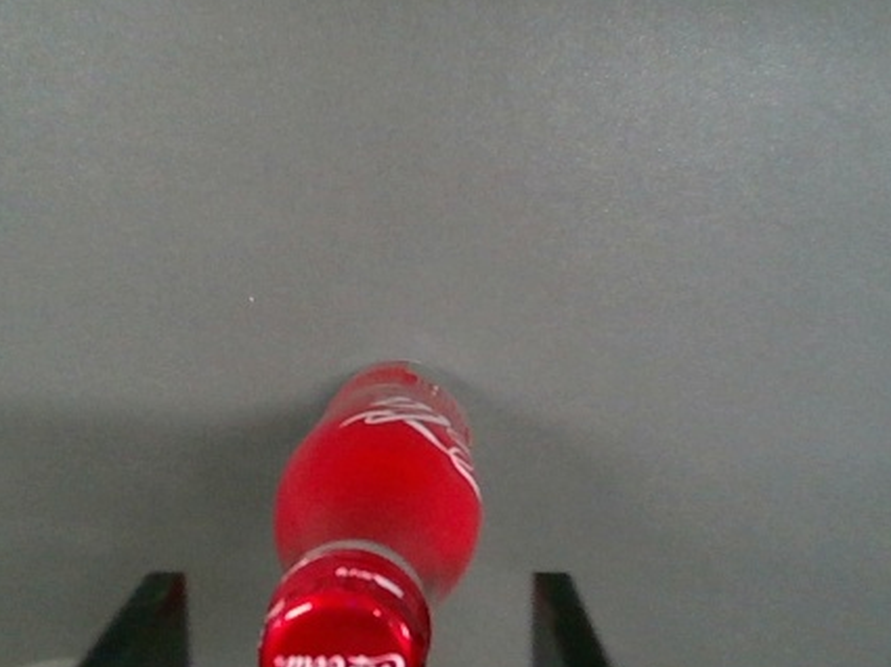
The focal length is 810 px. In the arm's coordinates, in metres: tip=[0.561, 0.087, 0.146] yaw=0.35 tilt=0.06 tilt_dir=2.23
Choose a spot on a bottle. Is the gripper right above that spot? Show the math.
Bottle: pixel (378, 512)
Where the gripper would land: (349, 603)
Gap right in the picture ≈ 0.004 m
Gap up in the picture ≈ 0.011 m
Picture right, in the arm's axes = (cos(yaw), sin(yaw)) = (cos(0.35), sin(0.35)) = (0.939, 0.343)
Picture up, in the arm's axes = (-sin(yaw), cos(yaw)) = (-0.343, 0.939)
Move = gap right × picture right + gap up × picture up = 0.004 × (0.939, 0.343) + 0.011 × (-0.343, 0.939) = (0.000, 0.012) m
New position = tip + move = (0.561, 0.087) + (0.000, 0.012) = (0.561, 0.099) m
Distance to move = √(0.000² + 0.012²) = 0.012 m
Lined up (within 0.02 m)? 0.012 < 0.02, so yes
